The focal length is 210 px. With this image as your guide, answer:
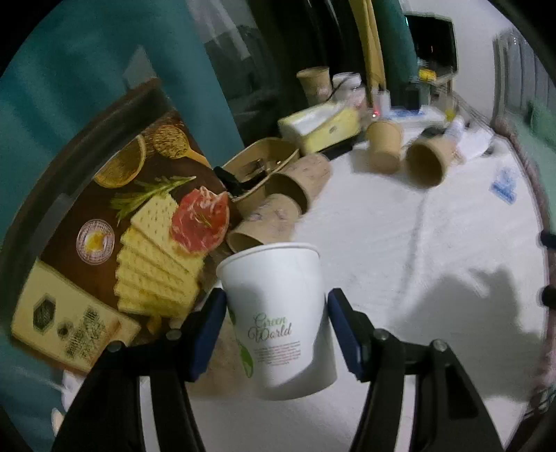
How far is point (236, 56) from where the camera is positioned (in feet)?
2.450

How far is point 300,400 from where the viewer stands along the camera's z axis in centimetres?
16.8

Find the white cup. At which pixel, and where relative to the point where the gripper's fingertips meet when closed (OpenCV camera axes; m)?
[278,313], offset (0.001, 0.001, -0.036)

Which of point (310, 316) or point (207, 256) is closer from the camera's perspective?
point (310, 316)

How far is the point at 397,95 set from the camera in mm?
375

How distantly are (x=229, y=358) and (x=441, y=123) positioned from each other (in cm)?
58.2

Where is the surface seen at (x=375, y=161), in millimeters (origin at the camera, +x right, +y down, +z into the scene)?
(159, -121, 298)

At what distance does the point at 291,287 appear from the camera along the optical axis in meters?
0.099

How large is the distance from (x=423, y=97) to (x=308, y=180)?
408 millimetres

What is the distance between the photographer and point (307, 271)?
10.5 cm

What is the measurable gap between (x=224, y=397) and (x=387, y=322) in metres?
0.198

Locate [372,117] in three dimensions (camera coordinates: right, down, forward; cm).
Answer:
(21.2, -26.4, 38.2)

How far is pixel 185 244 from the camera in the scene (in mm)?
227

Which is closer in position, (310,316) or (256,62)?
(310,316)

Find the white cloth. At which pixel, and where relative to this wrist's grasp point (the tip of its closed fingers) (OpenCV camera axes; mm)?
(400, 250), offset (153, -18, 100)

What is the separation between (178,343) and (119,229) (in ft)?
0.492

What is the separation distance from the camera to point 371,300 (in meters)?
0.210

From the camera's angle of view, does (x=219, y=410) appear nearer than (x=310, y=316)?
No

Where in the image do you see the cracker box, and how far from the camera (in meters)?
(115, 243), 0.160 meters

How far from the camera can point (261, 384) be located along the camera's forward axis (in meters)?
0.091
